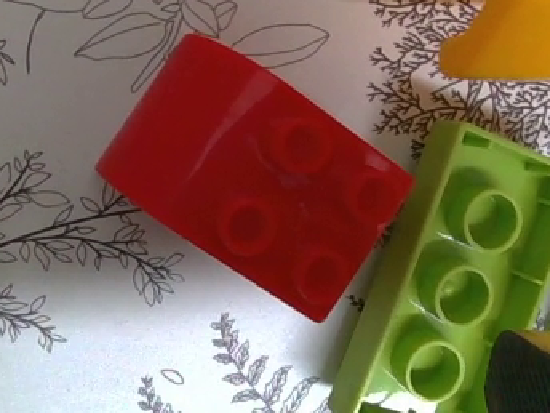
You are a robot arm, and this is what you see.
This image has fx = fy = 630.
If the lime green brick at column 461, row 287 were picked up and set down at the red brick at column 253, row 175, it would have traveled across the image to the left.
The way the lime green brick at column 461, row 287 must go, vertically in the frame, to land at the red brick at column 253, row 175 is up.
